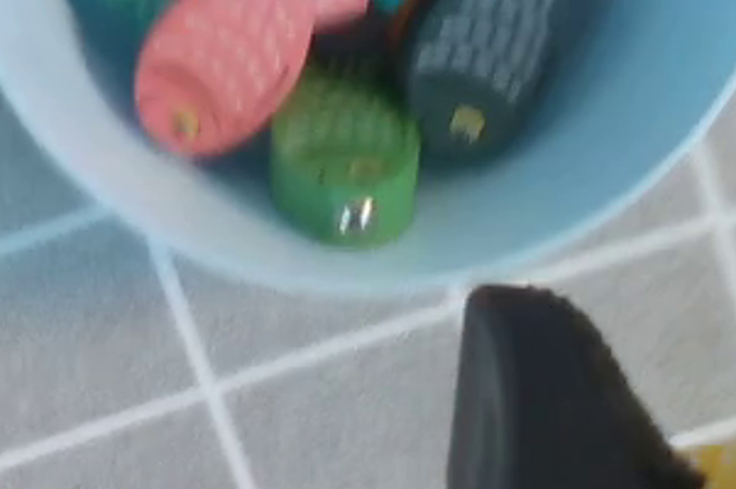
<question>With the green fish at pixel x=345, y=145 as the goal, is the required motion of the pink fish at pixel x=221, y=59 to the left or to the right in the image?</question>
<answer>right</answer>
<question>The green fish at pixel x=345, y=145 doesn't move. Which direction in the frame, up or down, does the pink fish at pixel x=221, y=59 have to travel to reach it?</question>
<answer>down</answer>
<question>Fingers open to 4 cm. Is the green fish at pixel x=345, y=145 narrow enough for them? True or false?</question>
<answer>true</answer>
